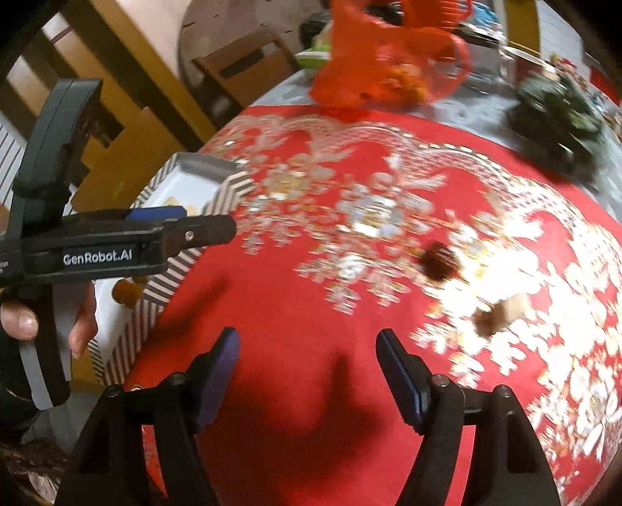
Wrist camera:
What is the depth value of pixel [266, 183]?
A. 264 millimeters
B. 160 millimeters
A
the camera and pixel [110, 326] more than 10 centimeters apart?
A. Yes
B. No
A
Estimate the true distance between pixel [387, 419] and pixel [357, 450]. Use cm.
3.0 centimeters.
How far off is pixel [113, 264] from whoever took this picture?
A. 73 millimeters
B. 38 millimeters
A
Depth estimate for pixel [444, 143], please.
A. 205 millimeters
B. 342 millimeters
A
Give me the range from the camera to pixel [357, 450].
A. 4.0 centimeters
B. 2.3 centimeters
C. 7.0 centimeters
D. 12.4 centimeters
D
